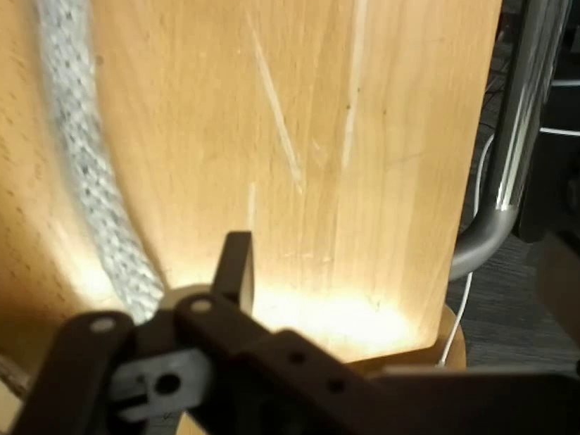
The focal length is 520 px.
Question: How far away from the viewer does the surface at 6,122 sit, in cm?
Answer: around 20.2 centimetres

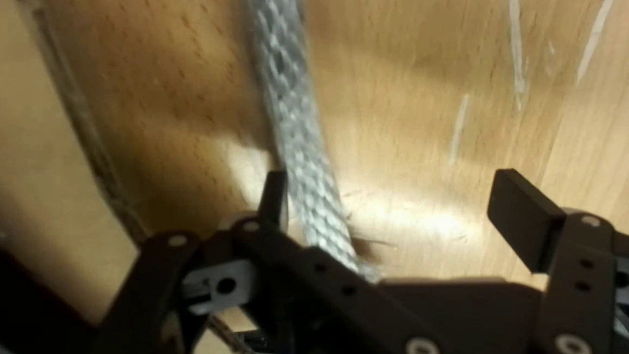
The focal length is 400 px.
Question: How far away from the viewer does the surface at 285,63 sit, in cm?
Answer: around 13.8 centimetres

